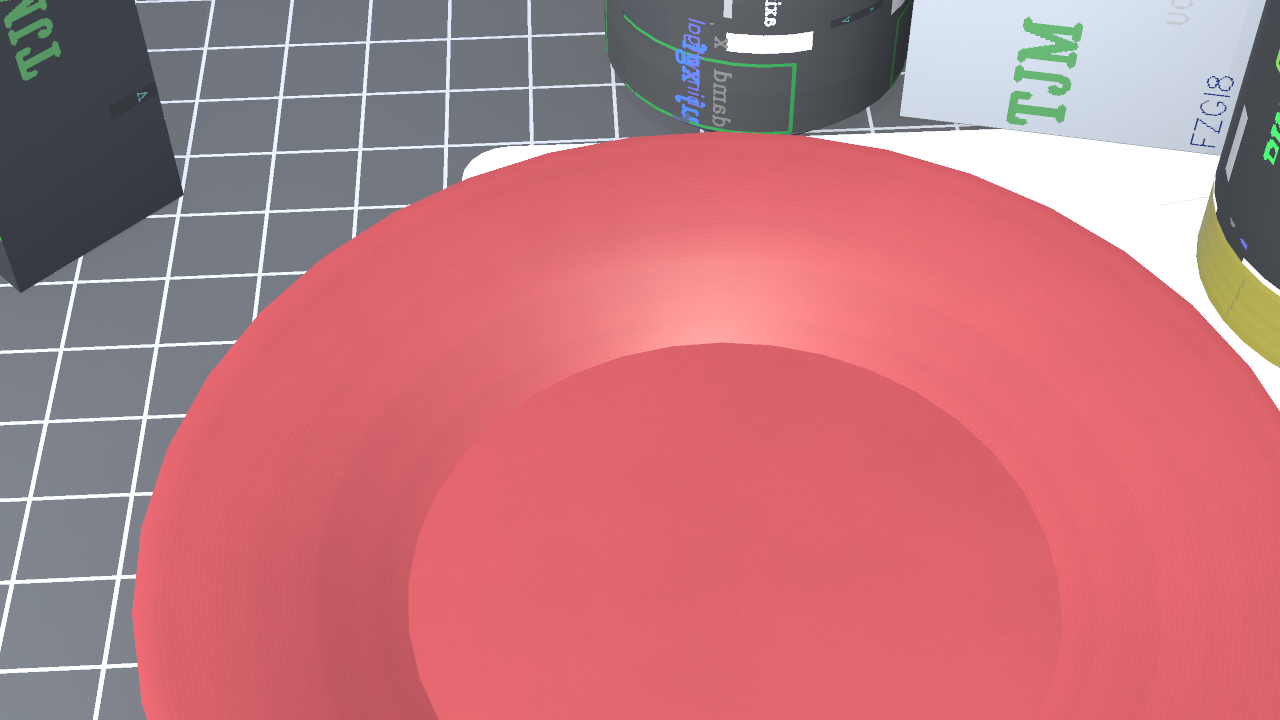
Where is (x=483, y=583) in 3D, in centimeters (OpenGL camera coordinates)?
(-2.5, -3.5, -29.9)

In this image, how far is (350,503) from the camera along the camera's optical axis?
0.304 meters

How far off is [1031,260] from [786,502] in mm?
64

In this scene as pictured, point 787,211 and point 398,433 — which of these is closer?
point 398,433

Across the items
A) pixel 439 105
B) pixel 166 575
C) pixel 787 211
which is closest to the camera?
pixel 166 575

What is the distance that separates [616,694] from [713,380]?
0.215ft

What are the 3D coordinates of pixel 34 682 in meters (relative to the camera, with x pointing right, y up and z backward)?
(-0.094, -0.050, -0.293)

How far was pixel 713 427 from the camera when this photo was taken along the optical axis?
12.61 inches

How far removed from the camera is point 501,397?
0.324 m

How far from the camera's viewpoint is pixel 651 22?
0.359 m

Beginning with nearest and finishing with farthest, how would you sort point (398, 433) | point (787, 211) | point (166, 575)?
point (166, 575) → point (398, 433) → point (787, 211)

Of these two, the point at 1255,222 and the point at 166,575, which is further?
the point at 1255,222

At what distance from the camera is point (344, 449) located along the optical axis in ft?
1.014

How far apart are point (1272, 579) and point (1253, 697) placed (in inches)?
0.84

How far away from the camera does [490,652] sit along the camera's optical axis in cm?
29.0

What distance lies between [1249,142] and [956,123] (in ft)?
0.238

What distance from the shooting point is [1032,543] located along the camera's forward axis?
30.3 centimetres

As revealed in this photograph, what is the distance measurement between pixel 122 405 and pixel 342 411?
45mm

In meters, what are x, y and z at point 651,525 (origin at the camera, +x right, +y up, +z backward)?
(0.002, -0.027, -0.306)

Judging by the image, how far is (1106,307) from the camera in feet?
1.055

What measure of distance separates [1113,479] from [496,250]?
0.372ft

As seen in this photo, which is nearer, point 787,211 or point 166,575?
point 166,575

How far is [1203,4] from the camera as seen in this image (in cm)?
34.6
